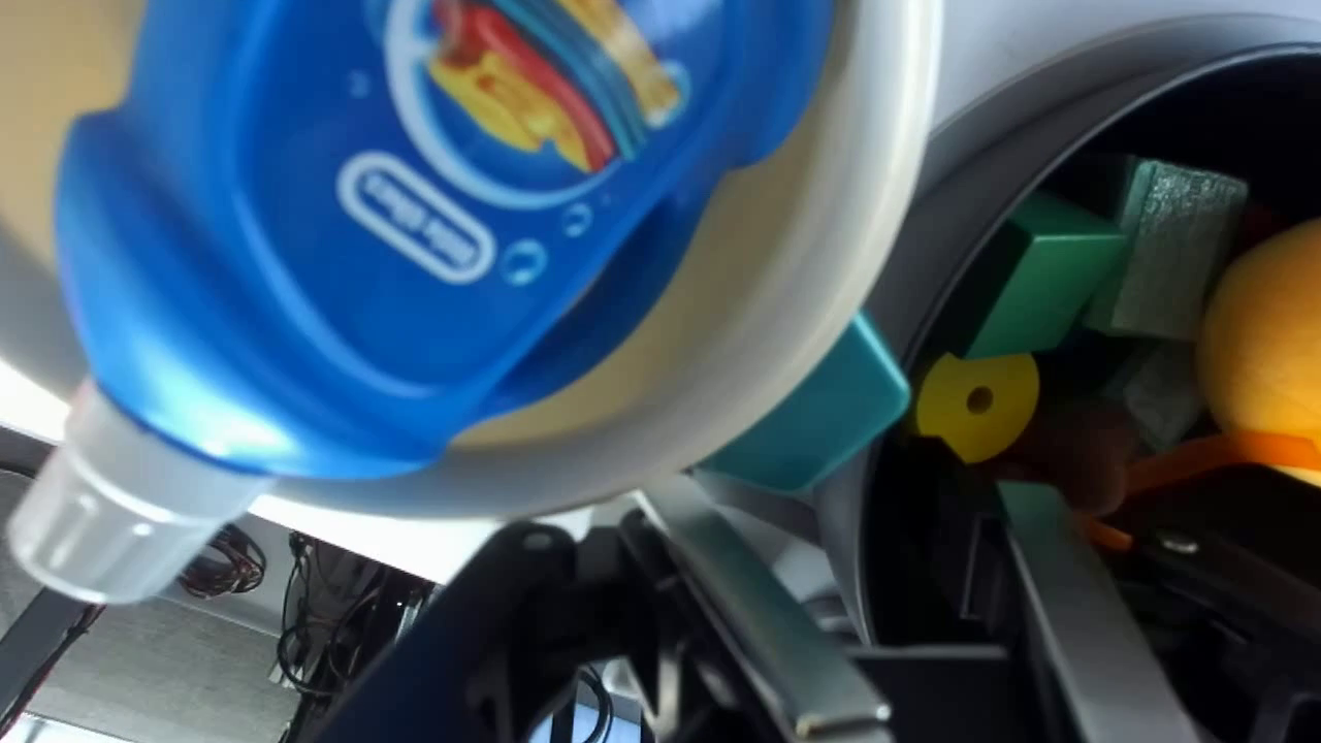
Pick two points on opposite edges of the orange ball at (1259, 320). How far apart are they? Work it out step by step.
Physical span ≈ 4.1 cm
Edges: (1259, 246), (1259, 430)
Span in pixels = 430 - 246 = 184 px
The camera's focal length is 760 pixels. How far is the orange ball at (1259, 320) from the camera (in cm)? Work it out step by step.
Depth = focal length × physical span / span in pixels = 760 × 4.1 / 184 = 16.9 cm
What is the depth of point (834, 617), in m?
0.231
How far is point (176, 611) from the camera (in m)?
1.984
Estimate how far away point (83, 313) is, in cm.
8.0
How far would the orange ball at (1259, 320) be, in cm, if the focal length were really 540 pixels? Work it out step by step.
Depth = focal length × physical span / span in pixels = 540 × 4.1 / 184 = 12.0 cm
